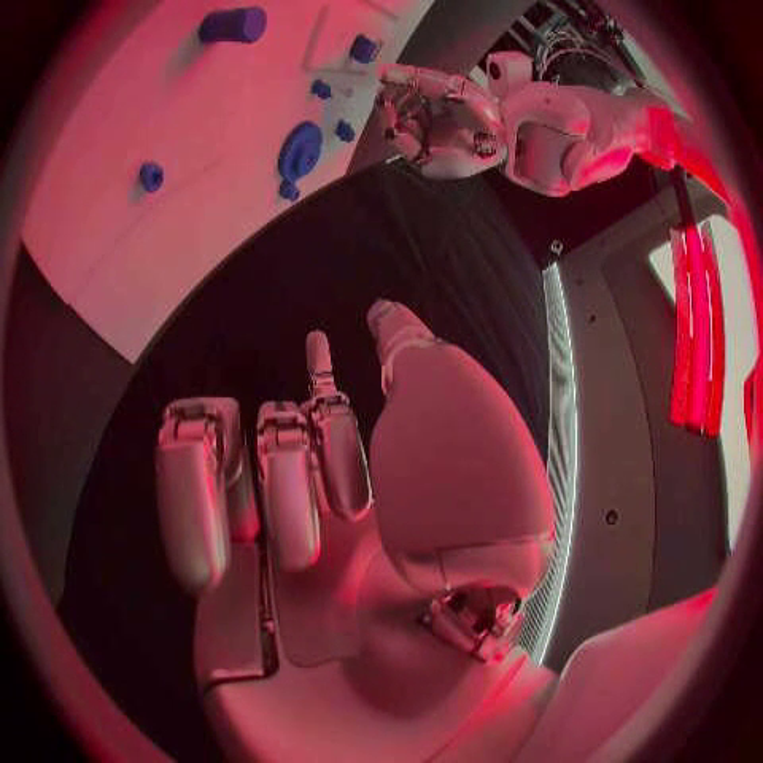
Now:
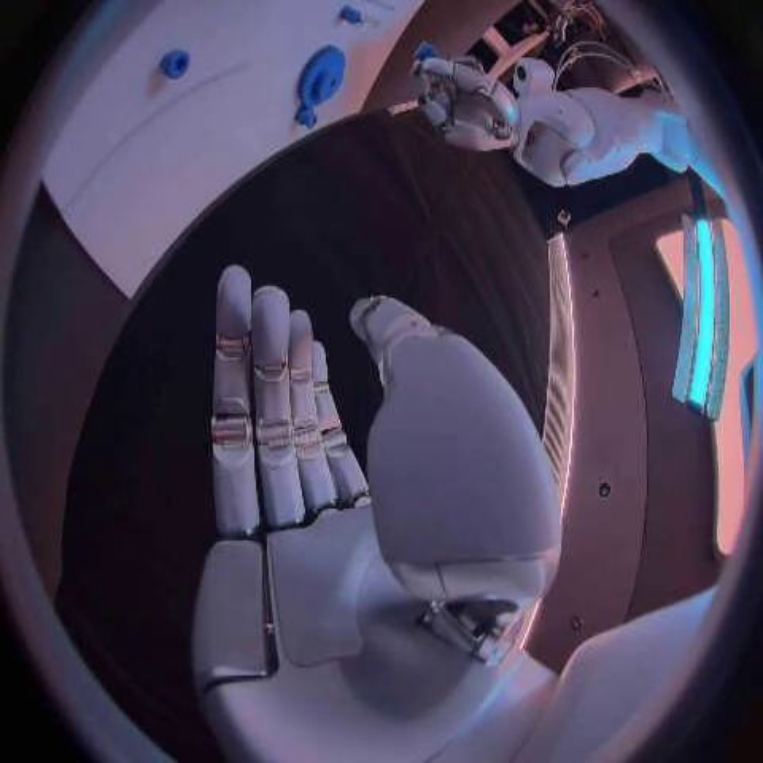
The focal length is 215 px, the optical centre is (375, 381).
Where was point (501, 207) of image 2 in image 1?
[494, 246]
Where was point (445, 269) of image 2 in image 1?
[440, 316]
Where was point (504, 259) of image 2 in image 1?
[499, 299]
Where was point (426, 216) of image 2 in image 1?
[420, 265]
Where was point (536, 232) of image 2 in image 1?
[530, 266]
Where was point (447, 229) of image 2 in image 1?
[441, 276]
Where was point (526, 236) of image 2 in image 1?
[521, 270]
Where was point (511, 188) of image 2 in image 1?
[503, 226]
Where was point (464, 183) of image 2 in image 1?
[457, 227]
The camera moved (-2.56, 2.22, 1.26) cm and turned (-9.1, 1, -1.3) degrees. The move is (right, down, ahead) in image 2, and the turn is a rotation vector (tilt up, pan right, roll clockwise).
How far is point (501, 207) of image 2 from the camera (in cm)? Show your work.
Match in image 1: (494, 246)
Lens distortion: too large to triangulate
Depth by eye: about 126.9 cm
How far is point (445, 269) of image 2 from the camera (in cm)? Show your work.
Match in image 1: (440, 316)
Lens distortion: too large to triangulate
Depth by eye: about 84.7 cm
